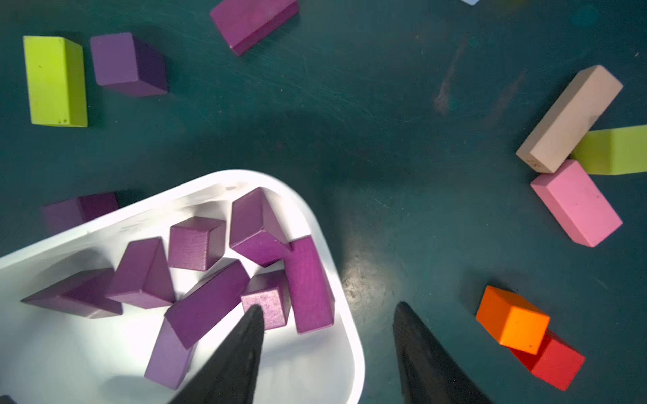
compared to the tan block @ (571, 103), the oblong purple brick @ (311, 293) is more to the left in this shot.
Since the stray purple brick @ (140, 287) won't move, the tan block @ (571, 103) must go to the left in the image to meet it.
Along the image's vertical axis, the stray purple brick @ (140, 287) is displaced from the tan block @ (571, 103) in this direction: down.
